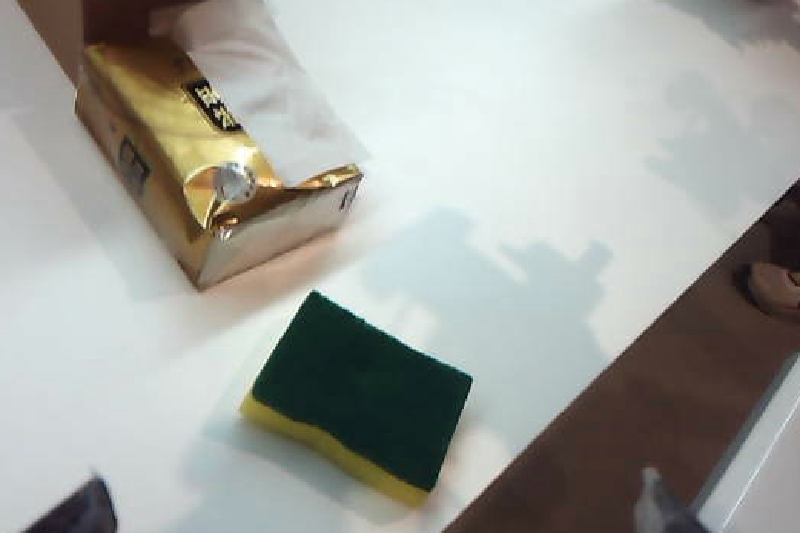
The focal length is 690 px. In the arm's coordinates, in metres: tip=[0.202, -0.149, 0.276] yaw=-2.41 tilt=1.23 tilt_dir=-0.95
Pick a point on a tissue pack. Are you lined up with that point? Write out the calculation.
Tissue pack: at (204, 185)
Spot straight below the gripper: below the image
Error right in the image ~ -0.057 m
Error up in the image ~ 0.210 m
Image right, in the arm's axes = (cos(yaw), sin(yaw)) = (cos(-2.41), sin(-2.41)) = (-0.744, -0.668)
Image up, in the arm's axes = (-sin(yaw), cos(yaw)) = (0.668, -0.744)
Move = error right * image right + error up * image up = -0.057 * (-0.744, -0.668) + 0.210 * (0.668, -0.744) = (0.183, -0.118) m
Target = tip + move = (0.202, -0.149) + (0.183, -0.118) = (0.385, -0.267) m
Length of the move = sqrt(0.183**2 + (-0.118)**2) = 0.218 m
Lined up (within 0.02 m)? 0.218 >= 0.02, so no
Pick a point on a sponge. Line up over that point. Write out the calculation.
Sponge: at (341, 386)
Spot straight below the gripper: below the image
Error right in the image ~ 0.030 m
Error up in the image ~ 0.133 m
Image right, in the arm's axes = (cos(yaw), sin(yaw)) = (cos(-2.41), sin(-2.41)) = (-0.744, -0.668)
Image up, in the arm's axes = (-sin(yaw), cos(yaw)) = (0.668, -0.744)
Move = error right * image right + error up * image up = 0.030 * (-0.744, -0.668) + 0.133 * (0.668, -0.744) = (0.067, -0.119) m
Target = tip + move = (0.202, -0.149) + (0.067, -0.119) = (0.269, -0.268) m
Length of the move = sqrt(0.067**2 + (-0.119)**2) = 0.137 m
Lined up to begin with (within 0.02 m)? 0.137 >= 0.02, so no
